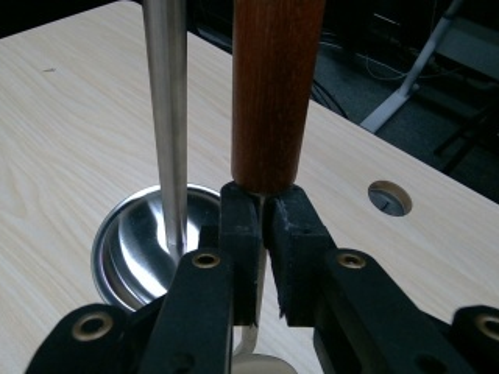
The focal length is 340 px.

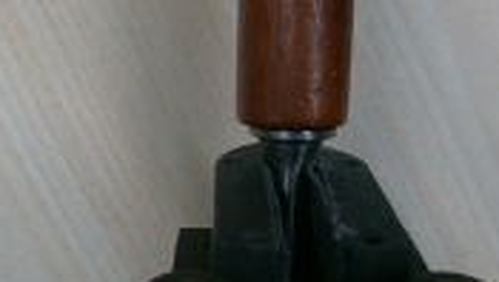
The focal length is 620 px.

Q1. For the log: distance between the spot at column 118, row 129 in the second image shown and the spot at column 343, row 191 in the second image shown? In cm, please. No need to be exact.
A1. approx 6 cm

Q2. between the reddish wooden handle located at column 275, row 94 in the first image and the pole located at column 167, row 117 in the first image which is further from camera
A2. The pole is the farther one.

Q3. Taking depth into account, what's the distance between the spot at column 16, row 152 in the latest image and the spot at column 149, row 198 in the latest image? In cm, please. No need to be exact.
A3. The distance is about 3 cm.

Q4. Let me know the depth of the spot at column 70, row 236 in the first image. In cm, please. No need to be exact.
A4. Somewhere near 30 cm.

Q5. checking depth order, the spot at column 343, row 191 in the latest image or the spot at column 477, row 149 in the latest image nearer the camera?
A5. The spot at column 343, row 191 in the latest image is closer to the camera.

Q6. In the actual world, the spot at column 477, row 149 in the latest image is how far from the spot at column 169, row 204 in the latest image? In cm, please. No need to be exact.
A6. I get 7 cm.

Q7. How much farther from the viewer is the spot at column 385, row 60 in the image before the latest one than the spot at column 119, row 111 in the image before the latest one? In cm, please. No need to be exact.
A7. I'd say 171 cm.

